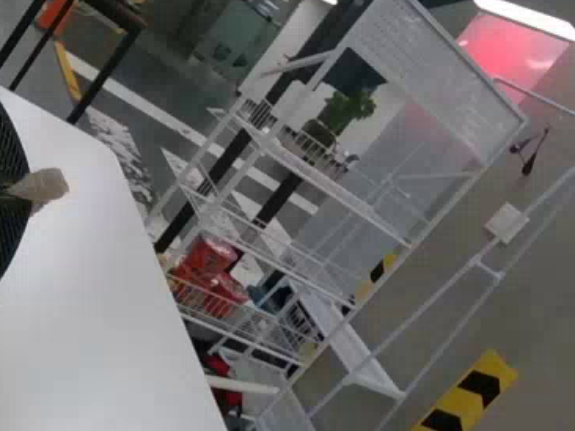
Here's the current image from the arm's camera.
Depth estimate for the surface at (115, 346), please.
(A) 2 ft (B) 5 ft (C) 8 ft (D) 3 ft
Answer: A
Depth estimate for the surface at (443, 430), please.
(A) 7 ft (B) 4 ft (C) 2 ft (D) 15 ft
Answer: A
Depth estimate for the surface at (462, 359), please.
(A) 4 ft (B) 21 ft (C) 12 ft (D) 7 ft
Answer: D
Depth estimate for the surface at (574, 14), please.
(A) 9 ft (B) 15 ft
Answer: B
